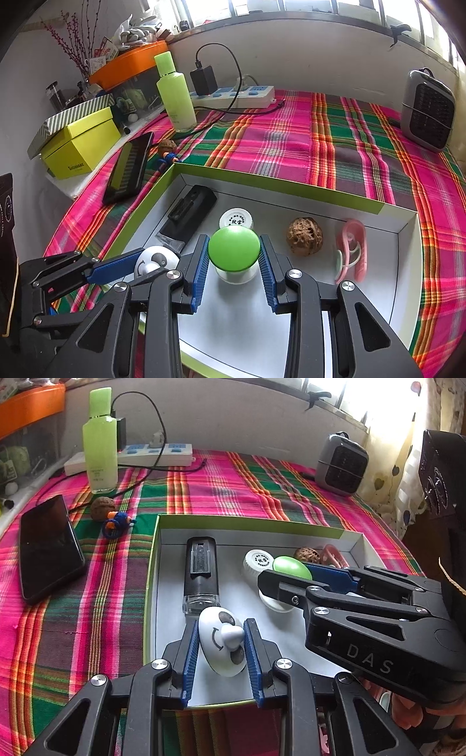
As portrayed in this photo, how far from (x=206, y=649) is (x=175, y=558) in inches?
3.87

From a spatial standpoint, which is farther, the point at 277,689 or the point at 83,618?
the point at 83,618

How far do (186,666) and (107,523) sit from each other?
0.173 meters

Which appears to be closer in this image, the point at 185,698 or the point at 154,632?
the point at 185,698

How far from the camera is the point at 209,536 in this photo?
0.187 m

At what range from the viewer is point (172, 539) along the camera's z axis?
0.182 meters

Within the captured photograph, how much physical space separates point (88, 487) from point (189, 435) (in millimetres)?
319

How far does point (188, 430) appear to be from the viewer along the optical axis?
434 millimetres

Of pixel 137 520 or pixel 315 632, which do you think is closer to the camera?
pixel 315 632

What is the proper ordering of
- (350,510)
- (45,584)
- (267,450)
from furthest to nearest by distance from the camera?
(267,450), (350,510), (45,584)

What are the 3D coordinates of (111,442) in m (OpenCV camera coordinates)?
(-0.157, -0.168, 0.199)

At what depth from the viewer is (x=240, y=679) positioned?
122 mm

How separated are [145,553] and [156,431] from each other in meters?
0.425

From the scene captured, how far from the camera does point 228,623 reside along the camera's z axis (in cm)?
11.9

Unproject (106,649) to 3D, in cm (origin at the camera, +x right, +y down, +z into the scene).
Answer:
(-8.7, 5.7, 11.3)

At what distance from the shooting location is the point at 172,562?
174mm

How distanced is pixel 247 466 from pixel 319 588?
1.192ft

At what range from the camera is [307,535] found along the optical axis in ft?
0.686

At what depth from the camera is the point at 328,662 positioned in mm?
139

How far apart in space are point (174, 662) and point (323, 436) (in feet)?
2.313

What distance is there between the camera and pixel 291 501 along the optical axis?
1.023 ft

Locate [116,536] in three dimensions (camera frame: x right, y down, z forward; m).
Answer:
(-0.117, -0.032, 0.181)

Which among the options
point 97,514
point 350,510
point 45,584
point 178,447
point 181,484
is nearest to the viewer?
point 45,584
